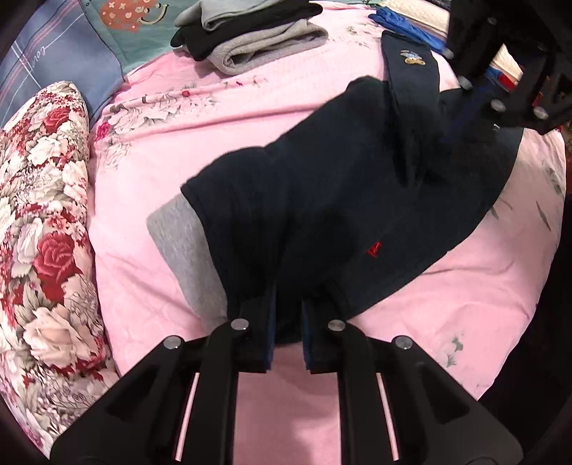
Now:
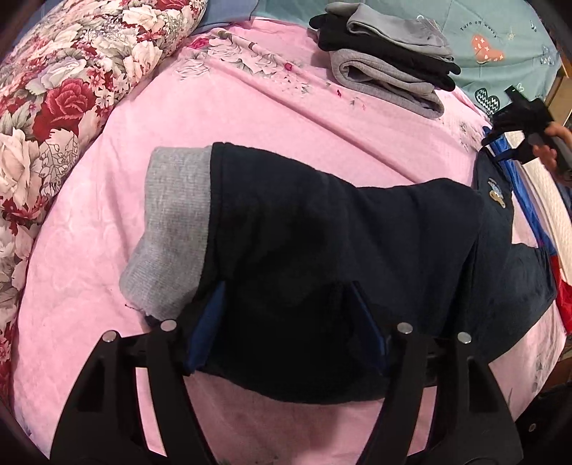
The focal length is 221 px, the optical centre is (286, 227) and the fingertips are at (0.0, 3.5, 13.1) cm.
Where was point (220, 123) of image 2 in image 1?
[174, 175]
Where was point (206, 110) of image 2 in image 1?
[156, 175]
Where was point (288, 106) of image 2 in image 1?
[211, 123]
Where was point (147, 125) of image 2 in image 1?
[123, 223]
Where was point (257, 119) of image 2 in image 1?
[197, 151]
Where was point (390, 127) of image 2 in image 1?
[296, 78]
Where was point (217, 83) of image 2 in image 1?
[146, 150]
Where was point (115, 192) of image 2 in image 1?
[146, 284]
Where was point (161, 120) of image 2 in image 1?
[129, 210]
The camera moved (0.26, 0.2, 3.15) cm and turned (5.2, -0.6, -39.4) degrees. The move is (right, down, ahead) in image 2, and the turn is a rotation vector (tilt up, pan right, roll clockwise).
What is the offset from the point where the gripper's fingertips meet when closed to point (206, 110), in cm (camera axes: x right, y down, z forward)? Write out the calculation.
Same point in image 1: (156, 175)
Lens distortion: noticeable, but triangulation still works here
Without the rotation = (156, 175) rotated by (-5.2, 0.6, 39.4) degrees = (217, 128)
Shift in y = 128 - 110 = 18 px
Pixels from centre = 128 - 227 = -99 px
Depth = (focal length * move down - pixels from centre * move ahead) / shift = (221 * 0.2 - (-99) * 3.15) / 18 = (44.2 - (-311.85)) / 18 = 356.05 / 18 = 19.8 cm
Right of the camera ≈ -8.4 cm
Down from the camera ≈ -12.4 cm
From the fingertips = (right, down, depth) - fingertips = (-8.4, -12.4, 19.8) - (0.0, 3.5, 13.1) = (-8.4, -15.9, 6.7) cm
Between the fingers? no
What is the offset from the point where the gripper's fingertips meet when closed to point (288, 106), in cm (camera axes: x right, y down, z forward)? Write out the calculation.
Same point in image 1: (211, 123)
Lens distortion: too large to triangulate
Depth by eye ≈ 23.2 cm
Right of the camera ≈ 0.3 cm
Down from the camera ≈ -14.3 cm
From the fingertips = (right, down, depth) - fingertips = (0.3, -14.3, 23.2) - (0.0, 3.5, 13.1) = (0.3, -17.8, 10.1) cm
Between the fingers? no
